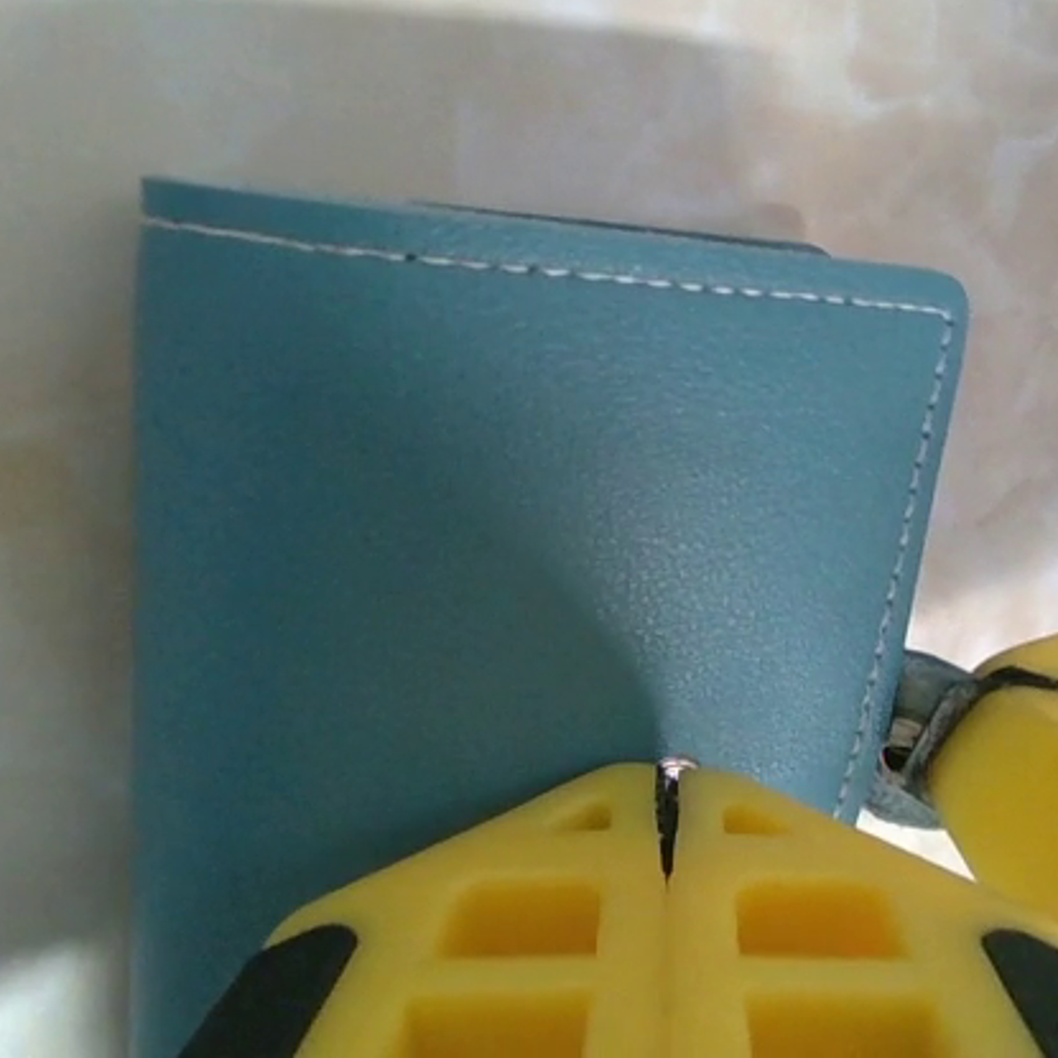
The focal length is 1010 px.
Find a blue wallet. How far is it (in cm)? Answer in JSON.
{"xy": [521, 503], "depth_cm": 8.1}
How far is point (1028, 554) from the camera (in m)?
0.20
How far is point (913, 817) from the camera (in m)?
0.12
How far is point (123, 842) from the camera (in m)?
0.09
